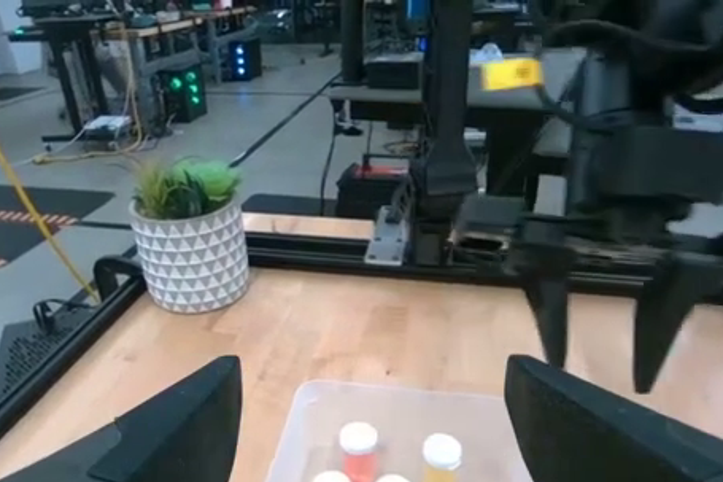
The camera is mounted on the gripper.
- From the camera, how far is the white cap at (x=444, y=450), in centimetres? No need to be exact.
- Roughly 36 centimetres
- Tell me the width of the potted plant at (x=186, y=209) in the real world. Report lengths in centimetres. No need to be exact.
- Roughly 13 centimetres
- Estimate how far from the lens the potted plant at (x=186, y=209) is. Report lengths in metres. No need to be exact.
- Roughly 0.57 metres
